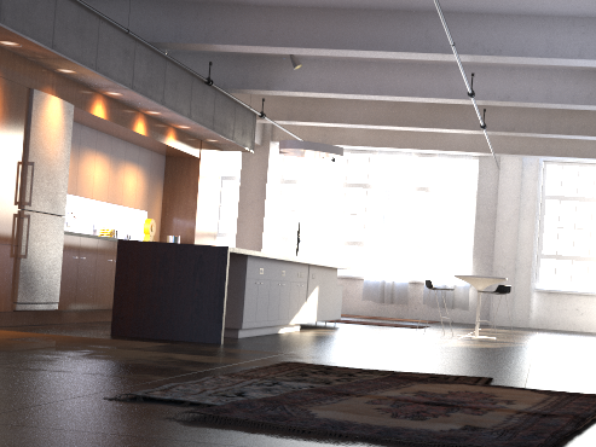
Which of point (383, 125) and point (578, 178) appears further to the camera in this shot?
point (578, 178)

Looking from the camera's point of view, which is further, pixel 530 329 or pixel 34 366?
pixel 530 329

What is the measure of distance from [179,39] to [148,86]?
0.77 m

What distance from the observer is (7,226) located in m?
11.0

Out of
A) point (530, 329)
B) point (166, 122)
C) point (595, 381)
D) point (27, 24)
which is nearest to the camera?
point (595, 381)

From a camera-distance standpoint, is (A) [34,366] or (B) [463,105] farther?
(B) [463,105]

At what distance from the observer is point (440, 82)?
15541 millimetres

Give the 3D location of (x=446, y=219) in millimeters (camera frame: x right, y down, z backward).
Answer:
(3337, -97, -23862)

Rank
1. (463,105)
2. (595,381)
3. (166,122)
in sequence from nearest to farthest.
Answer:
(595,381) → (166,122) → (463,105)

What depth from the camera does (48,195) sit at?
1168 centimetres

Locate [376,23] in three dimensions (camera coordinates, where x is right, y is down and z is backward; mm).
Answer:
(941, -2380, -12833)

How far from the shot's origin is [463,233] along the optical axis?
23.7 metres

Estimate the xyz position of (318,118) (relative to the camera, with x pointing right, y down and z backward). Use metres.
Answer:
(0.37, -1.83, -18.91)

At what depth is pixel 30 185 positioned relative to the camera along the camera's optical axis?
11.3 m

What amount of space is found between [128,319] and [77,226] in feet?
12.7

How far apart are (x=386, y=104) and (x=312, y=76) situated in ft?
9.73

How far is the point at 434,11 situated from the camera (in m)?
12.7

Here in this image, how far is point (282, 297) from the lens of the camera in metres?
13.3

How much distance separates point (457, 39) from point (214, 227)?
244 inches

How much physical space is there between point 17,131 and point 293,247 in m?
11.5

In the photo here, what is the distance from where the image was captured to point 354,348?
11274mm

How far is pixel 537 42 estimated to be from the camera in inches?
487

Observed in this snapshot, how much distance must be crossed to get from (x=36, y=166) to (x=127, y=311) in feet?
6.11
